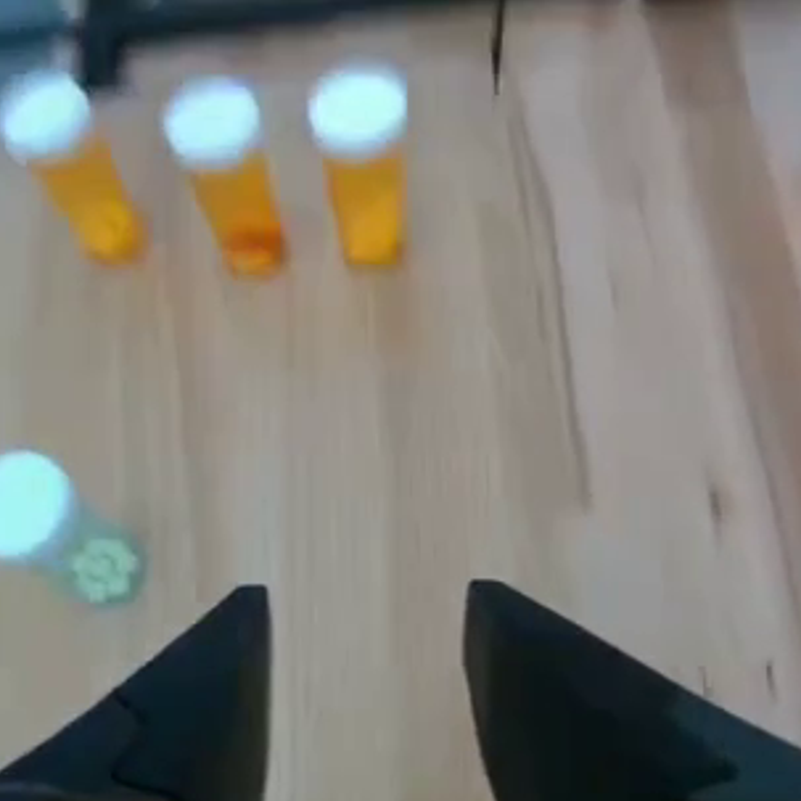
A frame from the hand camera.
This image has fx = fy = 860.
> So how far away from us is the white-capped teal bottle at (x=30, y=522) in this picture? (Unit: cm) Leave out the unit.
19.7
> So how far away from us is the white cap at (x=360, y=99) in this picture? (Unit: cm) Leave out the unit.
22.6
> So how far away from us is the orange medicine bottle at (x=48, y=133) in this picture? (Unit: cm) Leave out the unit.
24.3
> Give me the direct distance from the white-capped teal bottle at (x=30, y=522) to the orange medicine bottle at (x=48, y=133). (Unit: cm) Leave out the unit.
11.8
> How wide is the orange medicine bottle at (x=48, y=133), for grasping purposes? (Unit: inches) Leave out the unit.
0.9
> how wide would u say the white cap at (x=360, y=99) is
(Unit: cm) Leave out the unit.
2.5
